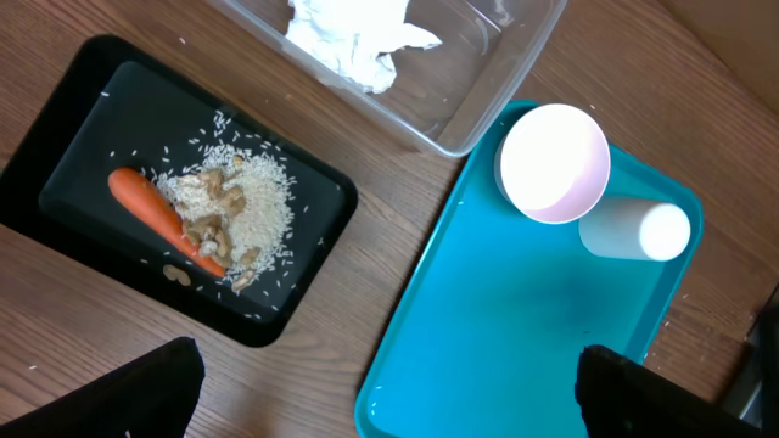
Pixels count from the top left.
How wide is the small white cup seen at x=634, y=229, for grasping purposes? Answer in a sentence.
That'd be about 6.1 cm.

